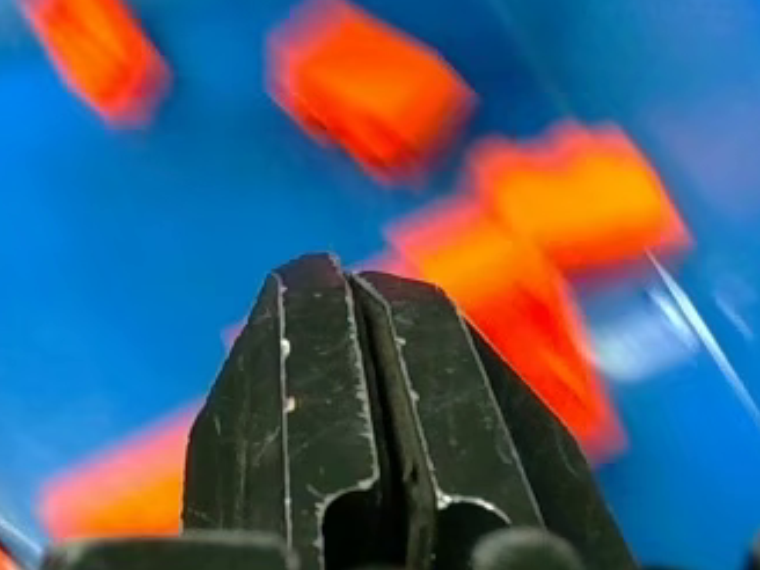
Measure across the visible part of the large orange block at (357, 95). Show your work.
Real size ≈ 2.5 cm
Opposite edges: (327, 143), (397, 33)
Apparent size = √((397 − 327)² + (143 − 33)²) = 130 px
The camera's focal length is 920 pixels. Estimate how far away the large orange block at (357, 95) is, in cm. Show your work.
Distance from the camera = focal length × real size / apparent size = 920 × 2.5 / 130 = 17.7 cm
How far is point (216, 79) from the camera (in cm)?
19.2
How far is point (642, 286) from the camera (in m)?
0.17
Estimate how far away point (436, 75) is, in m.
0.18
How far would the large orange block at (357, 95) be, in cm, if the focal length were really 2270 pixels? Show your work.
Distance from the camera = focal length × real size / apparent size = 2270 × 2.5 / 130 = 43.7 cm
